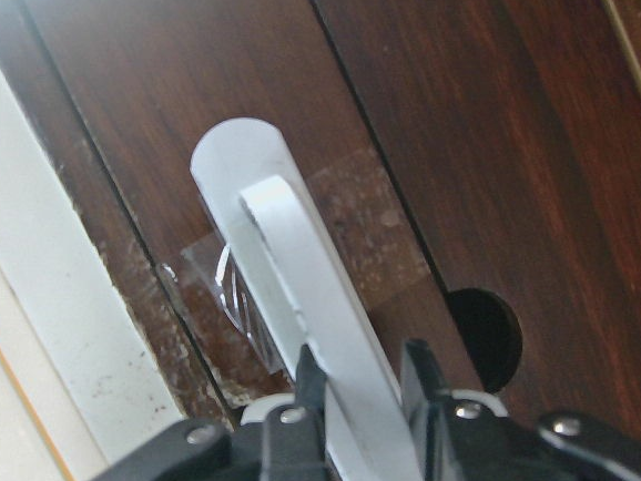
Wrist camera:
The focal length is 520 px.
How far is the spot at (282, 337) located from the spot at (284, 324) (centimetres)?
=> ~0.4 centimeters
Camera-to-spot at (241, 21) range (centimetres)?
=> ~16.0 centimeters
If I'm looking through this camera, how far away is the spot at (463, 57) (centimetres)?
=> ~17.2 centimeters
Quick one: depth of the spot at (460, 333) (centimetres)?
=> ~17.6 centimeters
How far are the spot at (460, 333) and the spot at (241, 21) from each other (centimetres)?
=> ~12.4 centimeters
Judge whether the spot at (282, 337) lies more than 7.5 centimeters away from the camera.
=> Yes
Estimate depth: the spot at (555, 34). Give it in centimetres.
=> ~17.7 centimeters
